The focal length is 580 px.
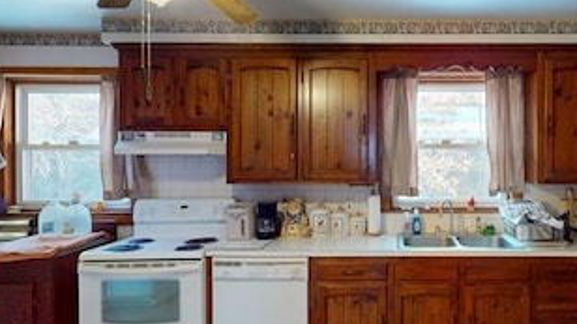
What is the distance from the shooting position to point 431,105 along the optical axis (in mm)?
4175

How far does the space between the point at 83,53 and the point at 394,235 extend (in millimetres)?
2682

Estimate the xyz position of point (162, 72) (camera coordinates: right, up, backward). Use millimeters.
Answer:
(-815, 595, -4196)

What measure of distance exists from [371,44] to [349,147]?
0.71m

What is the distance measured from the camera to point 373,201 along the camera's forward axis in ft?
13.3

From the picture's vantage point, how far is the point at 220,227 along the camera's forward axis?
4278 mm

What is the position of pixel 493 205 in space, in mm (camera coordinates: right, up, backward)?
(1498, -310, -4009)

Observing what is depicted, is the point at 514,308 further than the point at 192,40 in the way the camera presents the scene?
No

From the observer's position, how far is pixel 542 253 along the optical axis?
3310 mm

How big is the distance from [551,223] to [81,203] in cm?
338

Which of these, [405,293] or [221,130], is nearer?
[405,293]

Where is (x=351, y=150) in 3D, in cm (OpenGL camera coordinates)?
(44, 7, -395)

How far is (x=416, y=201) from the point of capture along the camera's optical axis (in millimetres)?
4139

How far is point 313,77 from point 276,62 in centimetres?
27

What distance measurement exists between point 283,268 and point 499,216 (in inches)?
63.5

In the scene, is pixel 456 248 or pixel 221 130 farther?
pixel 221 130

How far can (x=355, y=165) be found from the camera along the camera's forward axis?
3.94 metres

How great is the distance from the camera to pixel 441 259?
343 centimetres

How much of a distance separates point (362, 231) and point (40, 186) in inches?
98.4

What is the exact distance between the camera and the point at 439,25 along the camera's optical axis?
12.7 feet

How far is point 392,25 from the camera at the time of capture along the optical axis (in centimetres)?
393
